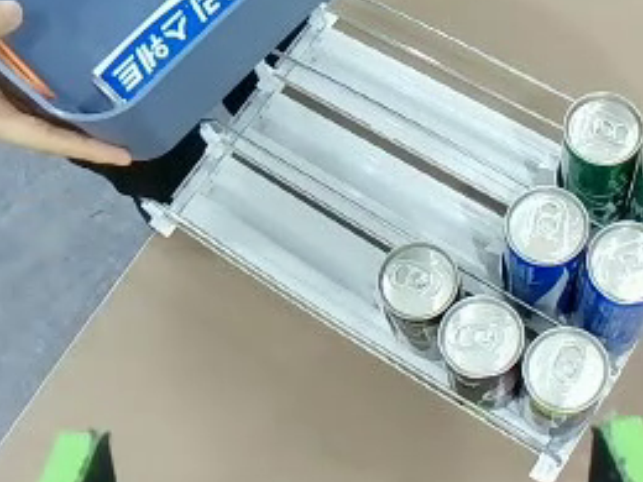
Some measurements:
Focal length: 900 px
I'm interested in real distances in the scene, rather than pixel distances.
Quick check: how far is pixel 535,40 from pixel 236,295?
32.8 cm
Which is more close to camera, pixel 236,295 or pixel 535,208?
pixel 535,208
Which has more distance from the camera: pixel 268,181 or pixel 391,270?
pixel 268,181
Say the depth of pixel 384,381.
65.4 cm
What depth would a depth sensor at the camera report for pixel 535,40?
72.6 cm
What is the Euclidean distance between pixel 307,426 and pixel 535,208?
24.4 cm
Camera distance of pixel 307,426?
65.4 cm
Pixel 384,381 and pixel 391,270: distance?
13.3 cm
